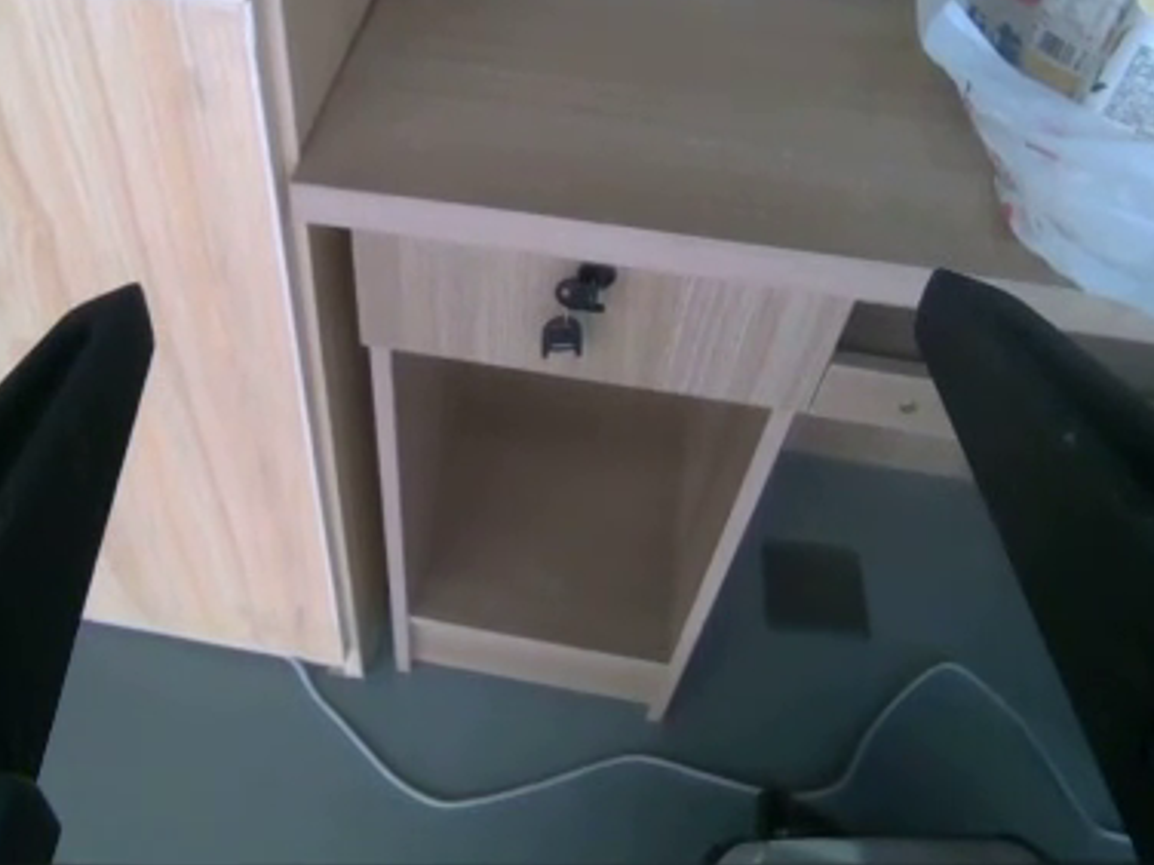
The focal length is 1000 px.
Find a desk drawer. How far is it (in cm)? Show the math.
Pixel: (704, 338)
Endpoints: (357, 289), (810, 353)
Size in pixels = √((810 − 357)² + (353 − 289)²) = 457 px
True size ≈ 26.2 cm
Distance from the camera = focal length × true size / size in pixels = 1000 × 26.2 / 457 = 57.3 cm
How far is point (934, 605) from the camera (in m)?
1.037
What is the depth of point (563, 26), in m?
0.615
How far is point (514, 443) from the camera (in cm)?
103.9
